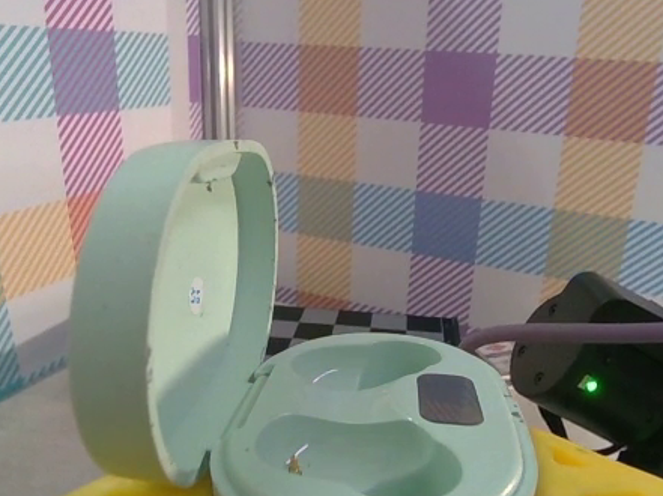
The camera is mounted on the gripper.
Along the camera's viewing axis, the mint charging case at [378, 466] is 7.2 cm out.
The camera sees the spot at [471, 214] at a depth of 74.7 cm.
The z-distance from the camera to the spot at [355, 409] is 7.9 cm.
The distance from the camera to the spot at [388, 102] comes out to 75.6 cm.
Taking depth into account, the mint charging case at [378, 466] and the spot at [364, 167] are 73.8 cm apart.
